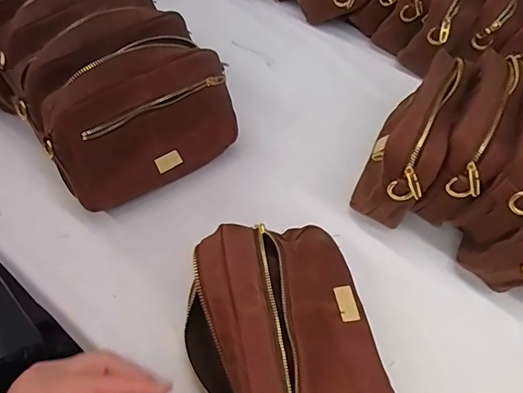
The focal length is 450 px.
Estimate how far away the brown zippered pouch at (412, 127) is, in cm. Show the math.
Edge pixels: (449, 54), (376, 221)
Physical span ≈ 19.0 cm
Span in the image = √((449 - 376)² + (221 - 54)²) = 182 px
Distance from the camera = focal length · physical span / span in the image = 450 · 19.0 / 182 = 47.0 cm
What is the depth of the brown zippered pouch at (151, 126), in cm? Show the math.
Edge pixels: (50, 155), (225, 76)
Physical span ≈ 19.4 cm
Span in the image = √((225 - 50)² + (155 - 76)²) = 192 px
Distance from the camera = focal length · physical span / span in the image = 450 · 19.4 / 192 = 45.5 cm
